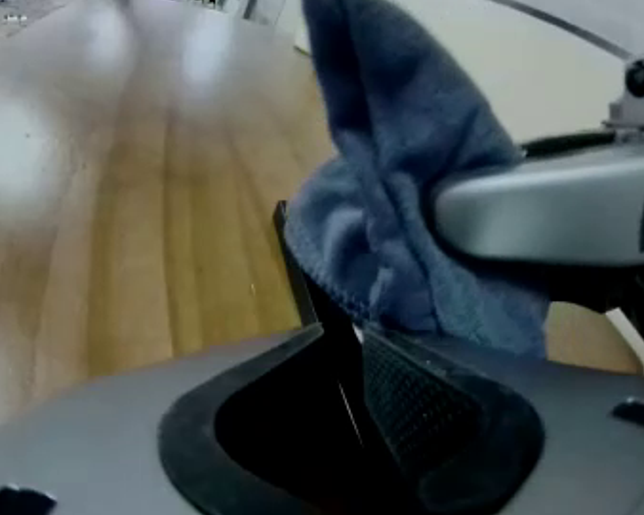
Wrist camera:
Hey, which is nearer the camera, the spot at (425, 71) or the spot at (107, 8)?
=> spot at (425, 71)
Report the point-to-point distance between the spot at (492, 309) and the spot at (195, 294). (Unit: centimeters) A rough figure will do. Digits only.
=> 11
dist the spot at (107, 8) to the spot at (303, 155) (centimeters)? A rough figure will do. Digits only.
=> 46
In terms of distance from the camera, does the spot at (195, 294) exceed the spot at (282, 155)?
=> no
The spot at (187, 178) vs the spot at (492, 309): is the first one farther from the camera?
=> yes
Camera distance of the spot at (303, 155) (centimeters)? A rough figure will do. Digits only.
=> 23
How distant is the spot at (425, 71) from the spot at (282, 155) (centimeters)? A rough figure will do. Digits only.
=> 17
